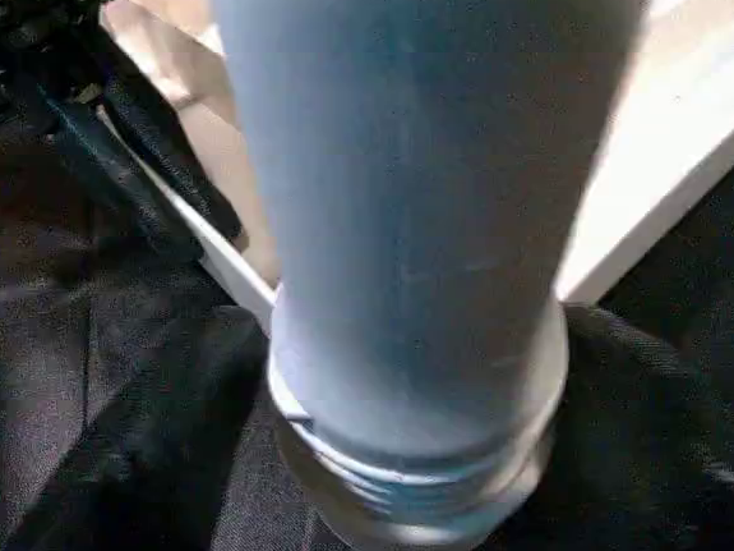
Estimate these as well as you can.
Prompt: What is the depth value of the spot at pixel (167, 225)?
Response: ~0.182m.

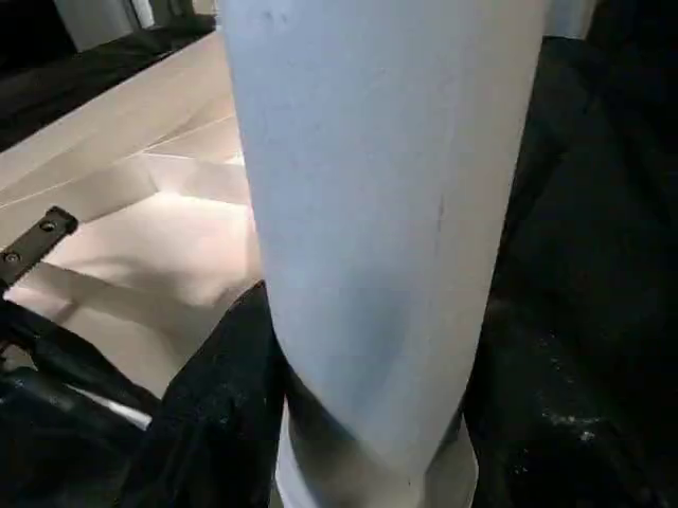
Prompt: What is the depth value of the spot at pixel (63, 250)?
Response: ~0.315m.

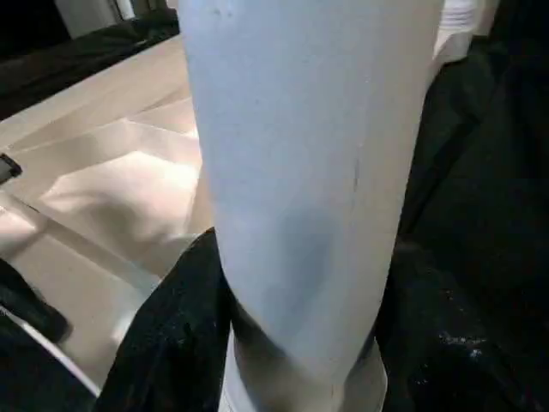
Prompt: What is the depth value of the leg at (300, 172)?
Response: ~0.053m.

